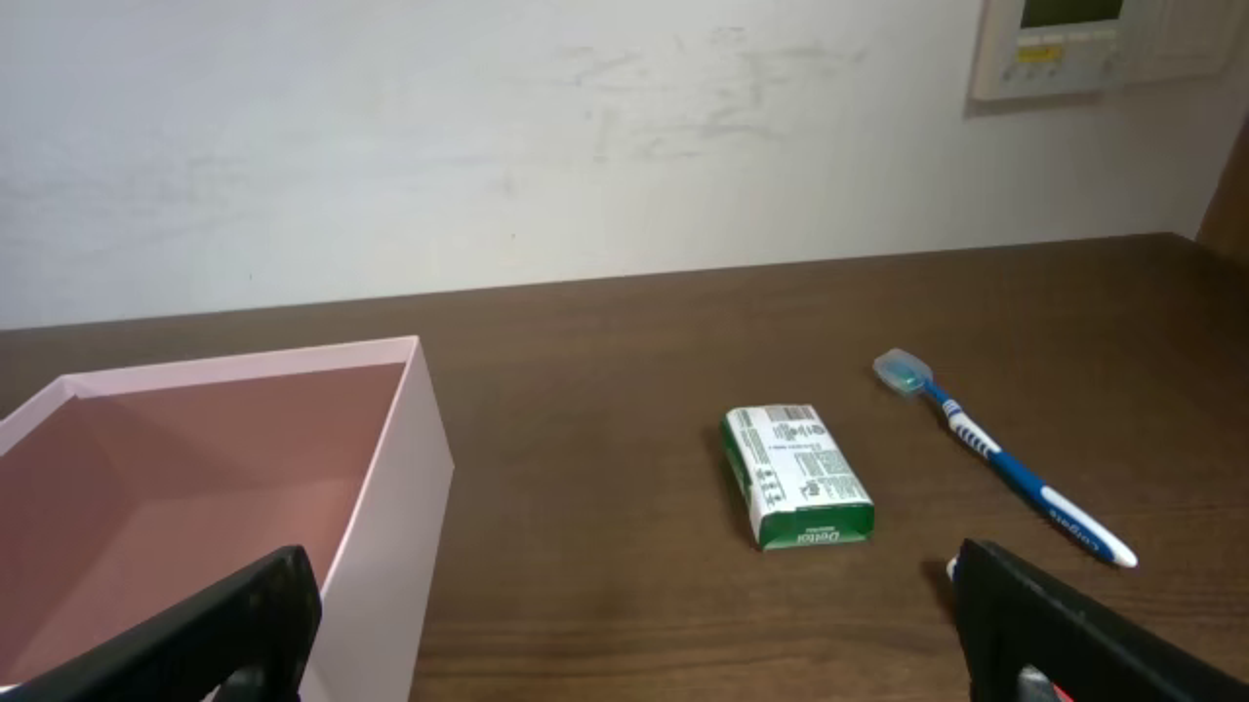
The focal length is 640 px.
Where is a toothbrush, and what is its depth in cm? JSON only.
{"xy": [904, 371], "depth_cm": 42.1}
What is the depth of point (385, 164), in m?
0.571
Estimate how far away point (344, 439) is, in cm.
36.8
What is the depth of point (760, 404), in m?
0.424
